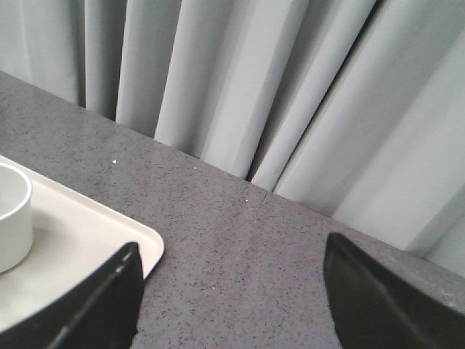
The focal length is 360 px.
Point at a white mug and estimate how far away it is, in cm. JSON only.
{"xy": [15, 182], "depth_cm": 39.4}
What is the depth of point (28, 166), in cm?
51.8
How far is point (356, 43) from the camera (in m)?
0.49
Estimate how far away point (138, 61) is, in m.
0.61
